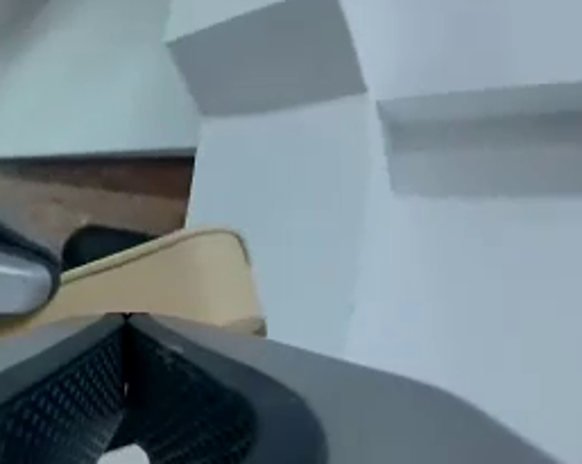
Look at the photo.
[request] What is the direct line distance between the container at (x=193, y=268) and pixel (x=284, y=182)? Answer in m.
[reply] about 0.560 metres
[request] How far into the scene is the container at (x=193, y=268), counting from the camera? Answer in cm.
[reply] about 15.3 centimetres
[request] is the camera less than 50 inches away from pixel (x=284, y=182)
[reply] yes
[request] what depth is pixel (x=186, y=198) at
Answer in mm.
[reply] about 1079 millimetres
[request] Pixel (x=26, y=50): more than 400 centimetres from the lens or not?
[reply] no
